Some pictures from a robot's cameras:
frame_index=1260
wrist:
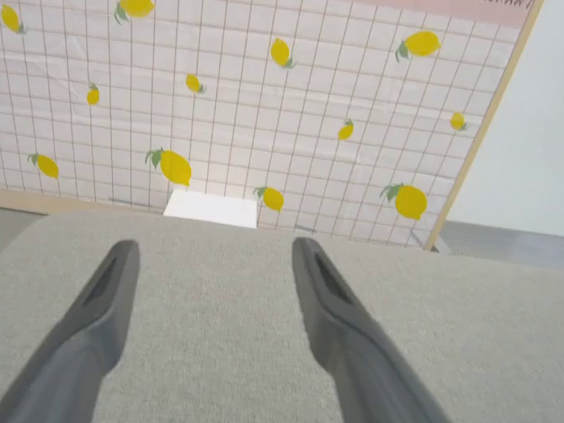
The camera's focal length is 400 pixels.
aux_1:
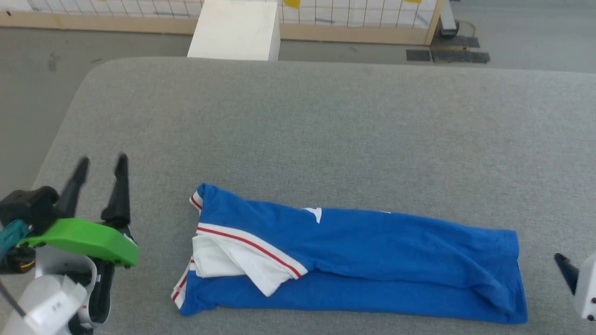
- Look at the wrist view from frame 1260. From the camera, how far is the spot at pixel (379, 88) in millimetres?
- 914 millimeters
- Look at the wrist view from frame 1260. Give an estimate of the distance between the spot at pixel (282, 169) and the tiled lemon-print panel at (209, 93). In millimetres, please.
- 256 millimeters
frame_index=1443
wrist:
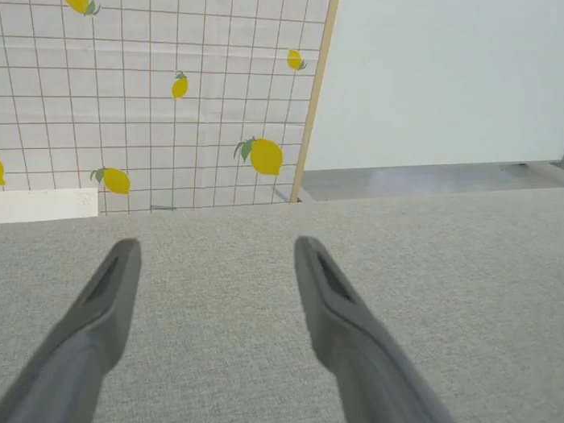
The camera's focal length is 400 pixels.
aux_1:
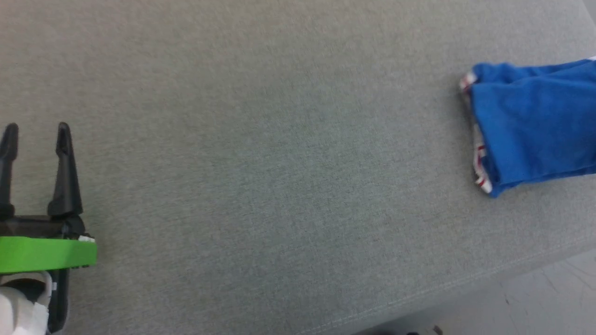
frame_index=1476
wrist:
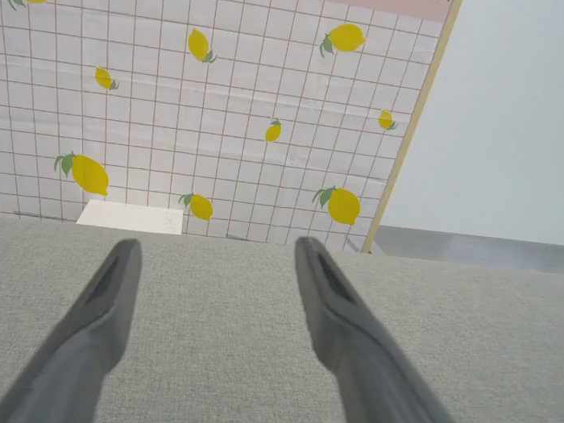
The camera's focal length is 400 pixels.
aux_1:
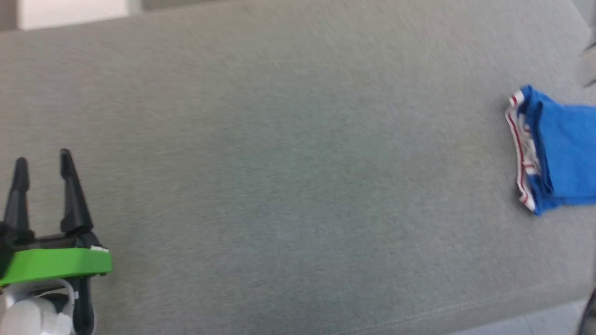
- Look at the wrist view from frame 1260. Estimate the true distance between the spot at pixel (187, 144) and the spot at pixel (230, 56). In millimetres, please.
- 226 millimeters
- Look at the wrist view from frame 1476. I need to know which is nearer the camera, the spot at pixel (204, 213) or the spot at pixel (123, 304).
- the spot at pixel (123, 304)
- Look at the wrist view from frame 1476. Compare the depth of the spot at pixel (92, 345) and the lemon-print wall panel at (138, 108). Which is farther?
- the lemon-print wall panel at (138, 108)
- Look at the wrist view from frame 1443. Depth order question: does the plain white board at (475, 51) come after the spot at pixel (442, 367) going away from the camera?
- yes
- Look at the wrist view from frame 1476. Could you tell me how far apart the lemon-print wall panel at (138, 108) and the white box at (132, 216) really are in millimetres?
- 231 millimeters
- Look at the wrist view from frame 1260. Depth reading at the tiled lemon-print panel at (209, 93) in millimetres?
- 886 millimeters
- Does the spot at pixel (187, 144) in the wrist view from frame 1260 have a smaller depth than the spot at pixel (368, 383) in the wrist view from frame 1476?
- no
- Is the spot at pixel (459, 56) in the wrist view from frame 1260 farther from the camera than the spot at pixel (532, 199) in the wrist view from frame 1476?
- no
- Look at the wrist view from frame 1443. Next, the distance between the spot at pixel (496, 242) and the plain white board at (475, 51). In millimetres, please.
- 1034 millimeters
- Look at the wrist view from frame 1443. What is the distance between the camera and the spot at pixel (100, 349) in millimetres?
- 71 millimeters
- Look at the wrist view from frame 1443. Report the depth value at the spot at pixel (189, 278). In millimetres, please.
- 250 millimeters
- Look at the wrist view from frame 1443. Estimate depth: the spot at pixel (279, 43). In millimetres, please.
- 795 millimeters
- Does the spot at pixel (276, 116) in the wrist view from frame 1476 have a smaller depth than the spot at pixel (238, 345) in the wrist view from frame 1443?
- no
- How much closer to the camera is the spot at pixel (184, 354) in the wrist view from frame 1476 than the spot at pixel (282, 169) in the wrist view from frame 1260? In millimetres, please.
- 754 millimeters
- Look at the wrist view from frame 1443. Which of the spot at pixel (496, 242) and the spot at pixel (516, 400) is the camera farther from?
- the spot at pixel (496, 242)
